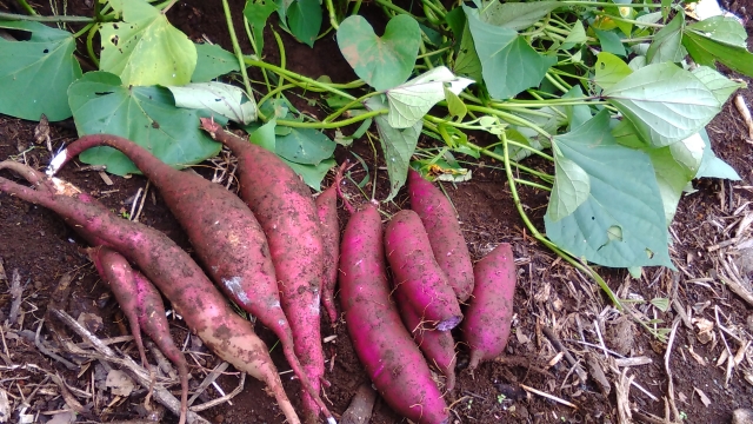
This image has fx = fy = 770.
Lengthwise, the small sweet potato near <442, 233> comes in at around thirteen centimetres.
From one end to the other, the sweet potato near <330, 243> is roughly fifteen centimetres.
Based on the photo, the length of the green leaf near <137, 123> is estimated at fourteen centimetres.
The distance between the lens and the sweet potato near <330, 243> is seventy-two centimetres.
